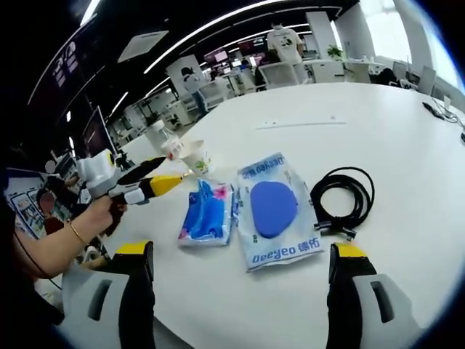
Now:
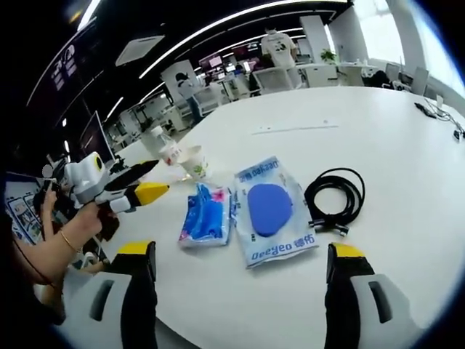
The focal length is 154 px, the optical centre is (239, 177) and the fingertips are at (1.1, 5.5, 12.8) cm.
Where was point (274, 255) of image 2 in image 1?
[277, 259]
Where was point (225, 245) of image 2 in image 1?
[226, 245]
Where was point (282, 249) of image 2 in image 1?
[286, 252]
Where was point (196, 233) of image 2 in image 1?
[196, 232]
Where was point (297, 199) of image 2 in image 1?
[303, 199]
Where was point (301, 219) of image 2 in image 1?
[306, 221]
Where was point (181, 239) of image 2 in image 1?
[180, 237]
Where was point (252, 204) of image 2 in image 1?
[255, 203]
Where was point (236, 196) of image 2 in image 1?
[239, 194]
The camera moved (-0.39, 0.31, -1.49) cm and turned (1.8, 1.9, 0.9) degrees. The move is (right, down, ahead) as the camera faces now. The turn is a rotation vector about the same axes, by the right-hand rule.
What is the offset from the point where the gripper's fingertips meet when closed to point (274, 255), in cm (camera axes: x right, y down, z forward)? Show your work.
In image 1: (277, 259)
Lens distortion: too large to triangulate
Depth by eye ≈ 17.8 cm
Right of the camera ≈ 4.6 cm
Down from the camera ≈ 10.2 cm
Offset = (right, down, depth) - fingertips = (4.6, 10.2, 17.8) - (1.1, 5.5, 12.8) = (3.5, 4.7, 5.0) cm
Would closing now pinch that exact spot? no
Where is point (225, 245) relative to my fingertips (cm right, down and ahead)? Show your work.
In image 1: (226, 245)
Lens distortion: small
Without the rotation = (226, 245) rotated by (-1.8, -1.9, -0.9) degrees = (222, 251)
Shift in y = 251 - 245 = 6 px, too small to triangulate
Depth by eye ≈ 24.2 cm
Right of the camera ≈ -2.4 cm
Down from the camera ≈ 11.6 cm
Offset = (right, down, depth) - fingertips = (-2.4, 11.6, 24.2) - (1.1, 5.5, 12.8) = (-3.5, 6.1, 11.4) cm
Would closing now pinch that exact spot? no
